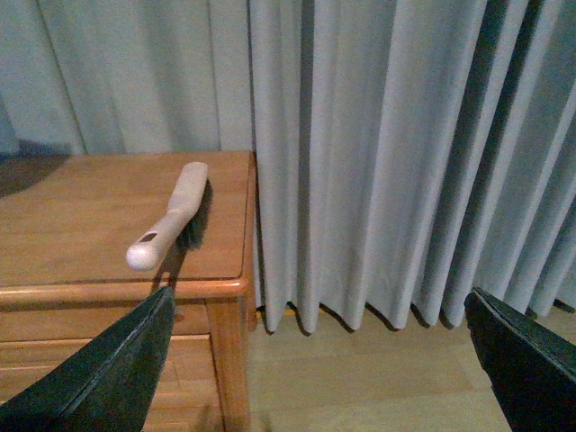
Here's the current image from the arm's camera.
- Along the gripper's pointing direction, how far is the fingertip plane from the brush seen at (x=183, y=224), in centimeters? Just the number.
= 25.3
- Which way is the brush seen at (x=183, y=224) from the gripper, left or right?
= left
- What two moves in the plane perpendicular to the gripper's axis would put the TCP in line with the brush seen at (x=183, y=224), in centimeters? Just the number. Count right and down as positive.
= (-12.1, 12.6)
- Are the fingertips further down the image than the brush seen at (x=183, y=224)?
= yes
